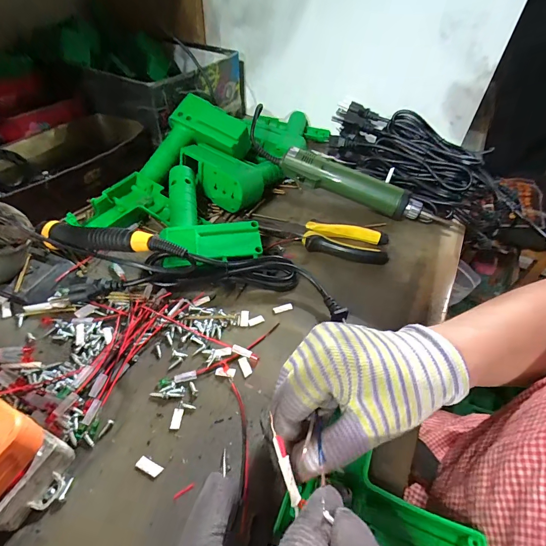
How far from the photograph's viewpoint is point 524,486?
0.191 m

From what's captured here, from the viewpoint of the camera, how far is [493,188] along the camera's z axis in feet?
1.634

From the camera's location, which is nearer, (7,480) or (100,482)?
(7,480)

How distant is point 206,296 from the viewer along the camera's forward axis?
353mm

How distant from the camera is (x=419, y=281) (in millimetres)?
381

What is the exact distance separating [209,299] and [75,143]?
1.236 feet

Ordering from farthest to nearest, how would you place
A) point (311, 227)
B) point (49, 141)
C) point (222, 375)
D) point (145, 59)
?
point (145, 59) → point (49, 141) → point (311, 227) → point (222, 375)

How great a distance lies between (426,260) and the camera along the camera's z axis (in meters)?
0.411

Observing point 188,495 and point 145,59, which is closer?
point 188,495

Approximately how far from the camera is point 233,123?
0.458 metres

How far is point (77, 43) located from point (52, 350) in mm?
500

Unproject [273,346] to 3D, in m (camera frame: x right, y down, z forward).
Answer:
(0.001, 0.070, 0.313)

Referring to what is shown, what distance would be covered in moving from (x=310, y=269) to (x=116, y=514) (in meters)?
0.287

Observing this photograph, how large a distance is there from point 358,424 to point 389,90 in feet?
2.137

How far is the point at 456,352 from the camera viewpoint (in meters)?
0.220

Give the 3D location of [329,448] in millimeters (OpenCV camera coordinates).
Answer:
(33, 103, 194)

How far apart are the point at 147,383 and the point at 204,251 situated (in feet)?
0.484

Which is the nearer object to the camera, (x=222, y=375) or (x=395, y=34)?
(x=222, y=375)

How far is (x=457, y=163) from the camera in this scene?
1.641 feet

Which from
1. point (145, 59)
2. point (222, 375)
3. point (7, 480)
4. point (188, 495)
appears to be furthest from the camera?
point (145, 59)

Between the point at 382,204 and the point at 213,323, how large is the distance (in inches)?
11.48

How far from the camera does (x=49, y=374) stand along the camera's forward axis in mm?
282

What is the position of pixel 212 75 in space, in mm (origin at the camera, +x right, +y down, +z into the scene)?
(-99, -321, 536)
